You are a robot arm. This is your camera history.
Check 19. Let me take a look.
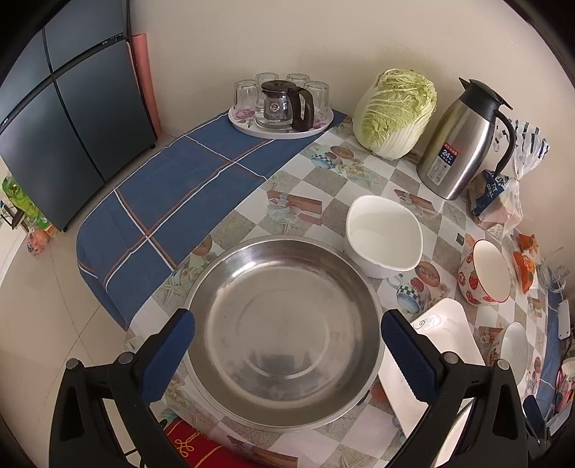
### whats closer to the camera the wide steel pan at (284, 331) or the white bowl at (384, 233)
The wide steel pan.

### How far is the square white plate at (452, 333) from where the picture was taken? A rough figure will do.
24 centimetres.

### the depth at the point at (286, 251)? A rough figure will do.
29 centimetres.

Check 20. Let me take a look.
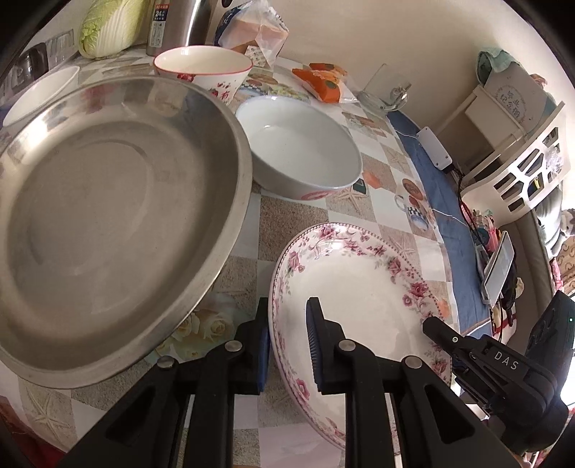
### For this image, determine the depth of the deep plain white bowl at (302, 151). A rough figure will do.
20 centimetres.

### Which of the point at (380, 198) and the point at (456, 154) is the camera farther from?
The point at (456, 154).

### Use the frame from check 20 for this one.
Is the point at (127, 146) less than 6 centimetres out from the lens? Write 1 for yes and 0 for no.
0

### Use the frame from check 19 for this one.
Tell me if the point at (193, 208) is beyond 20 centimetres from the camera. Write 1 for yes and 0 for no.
1

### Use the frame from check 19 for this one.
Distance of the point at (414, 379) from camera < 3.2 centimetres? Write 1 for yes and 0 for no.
0

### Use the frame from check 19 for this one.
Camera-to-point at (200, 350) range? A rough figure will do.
22 centimetres.

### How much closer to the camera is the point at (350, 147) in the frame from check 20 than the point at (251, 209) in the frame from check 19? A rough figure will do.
16 centimetres.

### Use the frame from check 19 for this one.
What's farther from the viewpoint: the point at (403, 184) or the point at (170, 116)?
The point at (170, 116).

